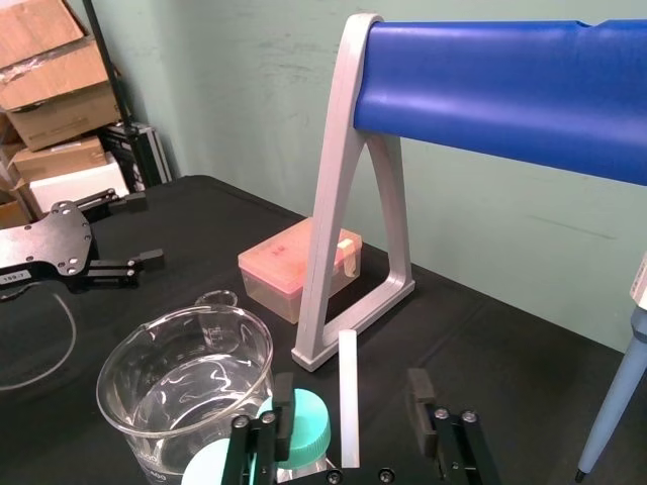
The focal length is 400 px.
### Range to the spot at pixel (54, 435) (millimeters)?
Close to 318 mm.

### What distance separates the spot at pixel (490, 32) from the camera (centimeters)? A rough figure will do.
Depth: 21 cm.

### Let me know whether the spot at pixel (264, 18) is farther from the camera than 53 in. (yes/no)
no

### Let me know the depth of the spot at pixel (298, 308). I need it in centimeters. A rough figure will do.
The depth is 40 cm.

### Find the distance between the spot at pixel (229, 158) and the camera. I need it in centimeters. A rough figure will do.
The spot at pixel (229, 158) sits about 126 cm away.

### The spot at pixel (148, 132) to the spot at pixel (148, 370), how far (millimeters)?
Just about 1433 mm.

